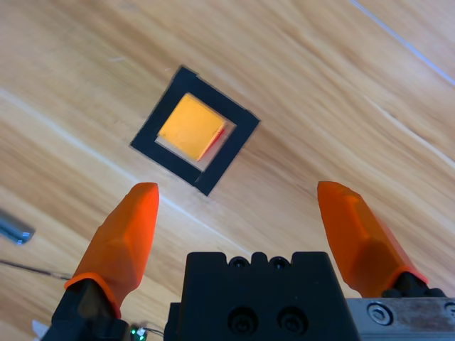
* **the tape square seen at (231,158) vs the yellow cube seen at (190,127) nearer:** The yellow cube.
